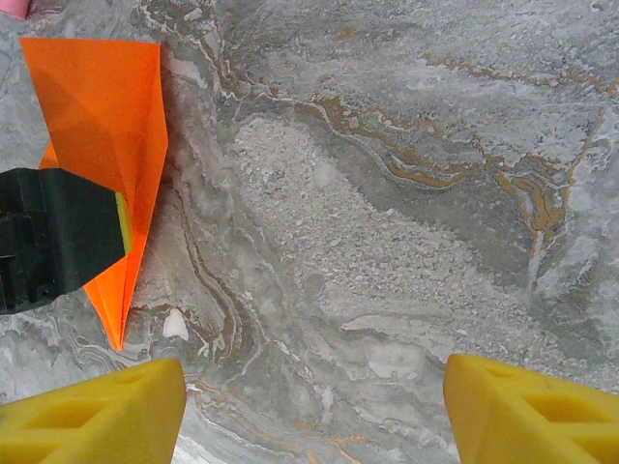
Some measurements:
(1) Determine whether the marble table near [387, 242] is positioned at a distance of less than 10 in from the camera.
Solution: yes
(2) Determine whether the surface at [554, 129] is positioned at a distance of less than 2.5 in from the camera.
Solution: no
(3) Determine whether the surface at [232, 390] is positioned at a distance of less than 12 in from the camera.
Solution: yes
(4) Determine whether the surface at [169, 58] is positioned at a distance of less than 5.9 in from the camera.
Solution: no
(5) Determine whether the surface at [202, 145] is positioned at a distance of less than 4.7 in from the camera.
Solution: no
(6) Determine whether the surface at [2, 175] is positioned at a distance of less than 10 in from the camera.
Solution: yes
